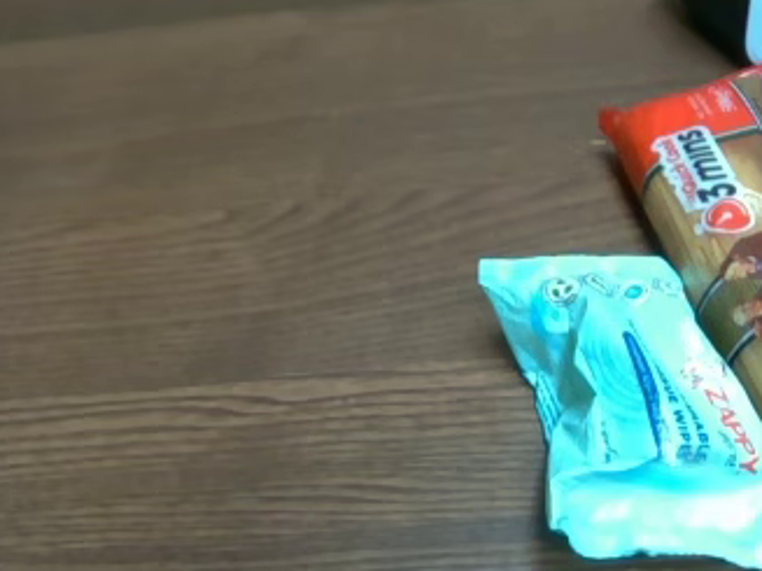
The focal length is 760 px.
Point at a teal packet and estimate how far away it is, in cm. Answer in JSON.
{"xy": [669, 481], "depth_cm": 23.5}
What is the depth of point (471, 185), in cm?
39.4
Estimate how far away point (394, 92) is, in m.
0.473
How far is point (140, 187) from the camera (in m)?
0.425
